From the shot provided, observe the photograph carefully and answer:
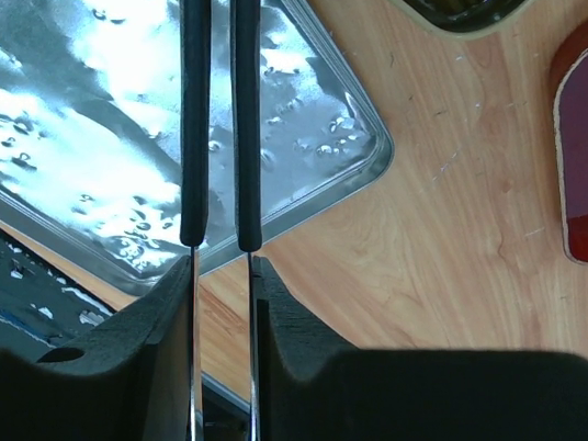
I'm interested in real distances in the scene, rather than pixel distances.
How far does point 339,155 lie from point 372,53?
0.054m

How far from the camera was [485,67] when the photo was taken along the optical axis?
0.715 feet

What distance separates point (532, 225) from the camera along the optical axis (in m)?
0.303

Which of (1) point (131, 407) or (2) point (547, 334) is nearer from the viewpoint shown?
(1) point (131, 407)

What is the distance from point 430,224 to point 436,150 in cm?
5.7

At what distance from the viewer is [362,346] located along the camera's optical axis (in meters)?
0.392

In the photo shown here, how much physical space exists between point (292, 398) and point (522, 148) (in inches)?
9.68

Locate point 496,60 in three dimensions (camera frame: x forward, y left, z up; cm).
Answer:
(21.6, -8.9, 7.1)

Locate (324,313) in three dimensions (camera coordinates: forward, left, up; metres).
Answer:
(0.352, -0.021, -0.068)

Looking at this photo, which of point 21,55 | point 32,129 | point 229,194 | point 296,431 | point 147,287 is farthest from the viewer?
point 147,287

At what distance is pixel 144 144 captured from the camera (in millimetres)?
223

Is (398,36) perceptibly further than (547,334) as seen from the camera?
No

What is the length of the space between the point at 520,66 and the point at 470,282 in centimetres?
16.7

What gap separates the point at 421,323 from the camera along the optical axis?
1.236 feet

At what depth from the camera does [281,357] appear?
0.236ft

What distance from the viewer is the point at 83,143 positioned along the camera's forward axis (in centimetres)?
21.8

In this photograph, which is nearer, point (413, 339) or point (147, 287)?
point (147, 287)

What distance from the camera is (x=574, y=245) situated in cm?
30.4

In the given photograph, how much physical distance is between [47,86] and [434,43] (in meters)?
0.168

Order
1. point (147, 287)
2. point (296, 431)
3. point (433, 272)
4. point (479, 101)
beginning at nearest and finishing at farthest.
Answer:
point (296, 431), point (479, 101), point (147, 287), point (433, 272)

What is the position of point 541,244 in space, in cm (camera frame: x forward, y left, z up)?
(31.8, -15.6, -1.5)

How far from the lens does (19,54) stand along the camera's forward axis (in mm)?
182

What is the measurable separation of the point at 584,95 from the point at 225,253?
198 mm
